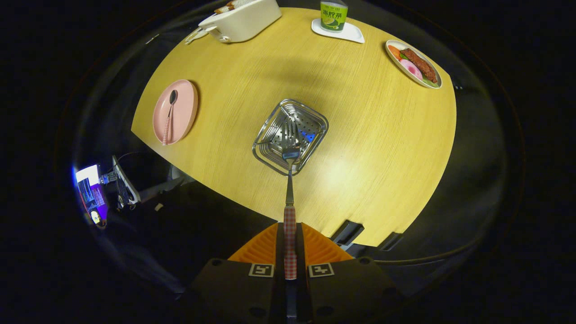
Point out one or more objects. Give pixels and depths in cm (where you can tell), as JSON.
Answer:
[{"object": "metal cutlery holder", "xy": [270, 130]}, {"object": "spoon", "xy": [168, 118]}, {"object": "round wooden table", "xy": [369, 144], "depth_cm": 26.6}, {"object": "white coaster", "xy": [350, 35]}, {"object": "pink plate", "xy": [184, 110], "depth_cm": 30.1}, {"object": "fork", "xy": [290, 189]}]

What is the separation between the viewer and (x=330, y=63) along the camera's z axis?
0.237m

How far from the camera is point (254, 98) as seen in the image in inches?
10.98

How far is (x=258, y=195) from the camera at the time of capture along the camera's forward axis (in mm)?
320

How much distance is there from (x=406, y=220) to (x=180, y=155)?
68.4cm

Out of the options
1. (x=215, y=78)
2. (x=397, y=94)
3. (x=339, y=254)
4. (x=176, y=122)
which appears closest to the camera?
(x=339, y=254)

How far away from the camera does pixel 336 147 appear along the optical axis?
277 millimetres

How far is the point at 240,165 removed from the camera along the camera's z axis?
0.312 m

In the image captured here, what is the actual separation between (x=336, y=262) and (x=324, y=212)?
0.255 meters

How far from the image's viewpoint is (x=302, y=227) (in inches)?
5.03

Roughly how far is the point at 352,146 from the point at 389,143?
87 millimetres

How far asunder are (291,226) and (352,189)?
210mm

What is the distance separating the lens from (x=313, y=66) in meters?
0.245

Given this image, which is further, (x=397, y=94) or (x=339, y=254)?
(x=397, y=94)

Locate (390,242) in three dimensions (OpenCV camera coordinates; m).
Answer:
(0.295, 0.255, 0.308)

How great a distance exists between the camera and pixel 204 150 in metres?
0.322

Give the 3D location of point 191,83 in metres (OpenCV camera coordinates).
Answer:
(-0.271, -0.265, 0.264)

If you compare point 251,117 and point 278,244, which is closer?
point 278,244
